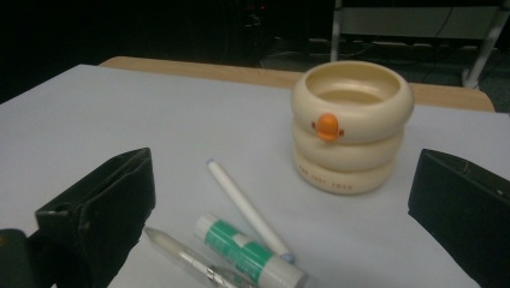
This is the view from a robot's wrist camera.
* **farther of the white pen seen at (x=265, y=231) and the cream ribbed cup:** The white pen.
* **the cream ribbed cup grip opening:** 91 millimetres.
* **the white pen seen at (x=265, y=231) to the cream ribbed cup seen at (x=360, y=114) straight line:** 124 millimetres.
